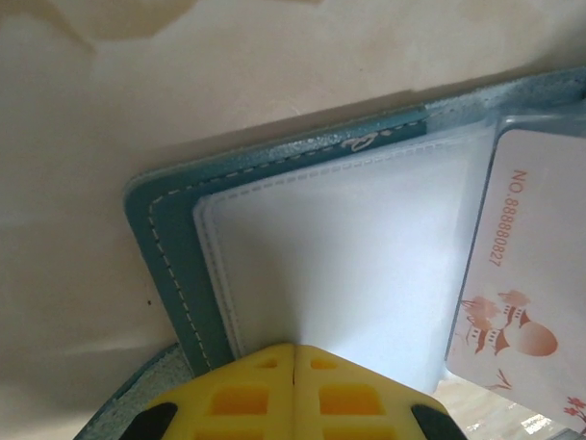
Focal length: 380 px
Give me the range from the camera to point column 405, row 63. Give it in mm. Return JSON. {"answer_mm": 71}
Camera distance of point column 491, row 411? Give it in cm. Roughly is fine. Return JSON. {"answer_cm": 18}
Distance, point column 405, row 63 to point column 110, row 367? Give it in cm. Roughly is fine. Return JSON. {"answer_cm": 9}
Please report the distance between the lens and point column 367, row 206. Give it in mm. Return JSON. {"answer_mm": 76}
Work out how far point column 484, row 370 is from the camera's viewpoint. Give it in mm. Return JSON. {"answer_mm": 105}
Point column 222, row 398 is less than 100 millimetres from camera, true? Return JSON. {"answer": true}
